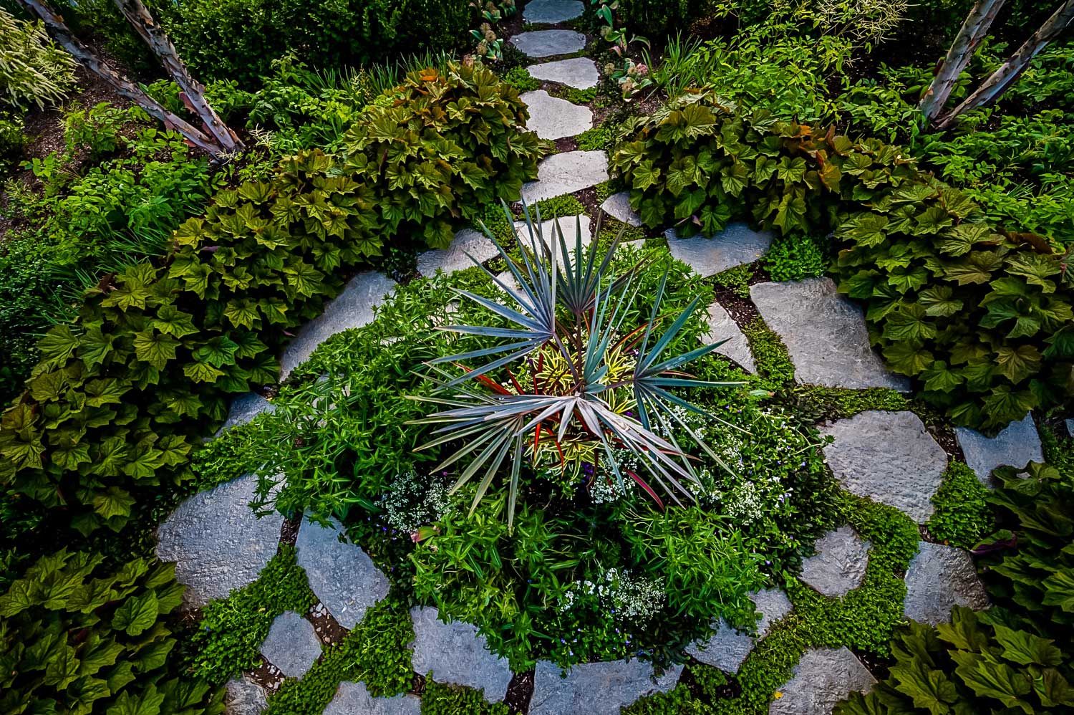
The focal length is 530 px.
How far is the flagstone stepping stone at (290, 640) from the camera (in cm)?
225.8
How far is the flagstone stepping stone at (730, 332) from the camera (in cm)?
273.2
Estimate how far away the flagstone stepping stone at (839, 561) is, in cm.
223.0
